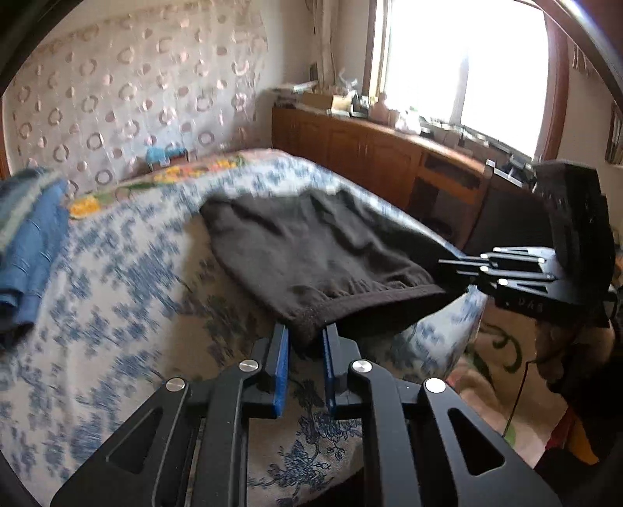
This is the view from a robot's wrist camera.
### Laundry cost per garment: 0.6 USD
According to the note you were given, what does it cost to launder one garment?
0.6 USD

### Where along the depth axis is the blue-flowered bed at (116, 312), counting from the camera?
172 millimetres or so.

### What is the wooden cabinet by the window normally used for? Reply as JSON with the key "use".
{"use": "storing household items"}

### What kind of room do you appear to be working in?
A bedroom

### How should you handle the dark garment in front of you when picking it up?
Pinch the fabric gently at an edge and lift it slowly so it doesn't snag or bunch up.

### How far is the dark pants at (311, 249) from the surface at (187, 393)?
roughly 190 millimetres

